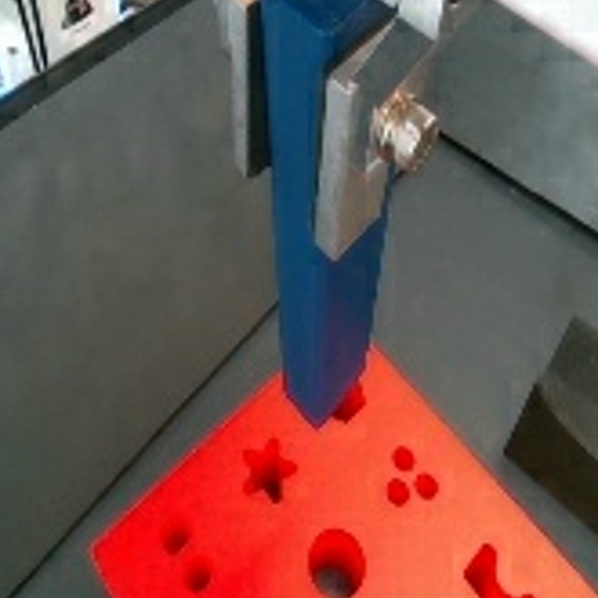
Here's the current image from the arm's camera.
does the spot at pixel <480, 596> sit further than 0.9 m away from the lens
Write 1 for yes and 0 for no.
0
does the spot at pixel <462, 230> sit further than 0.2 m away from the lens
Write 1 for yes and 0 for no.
1
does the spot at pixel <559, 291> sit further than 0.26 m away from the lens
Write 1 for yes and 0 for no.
1
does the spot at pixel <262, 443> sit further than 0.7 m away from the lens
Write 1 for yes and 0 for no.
0
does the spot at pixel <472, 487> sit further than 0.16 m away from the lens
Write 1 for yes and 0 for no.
1
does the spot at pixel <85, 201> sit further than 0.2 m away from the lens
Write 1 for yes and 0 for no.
1
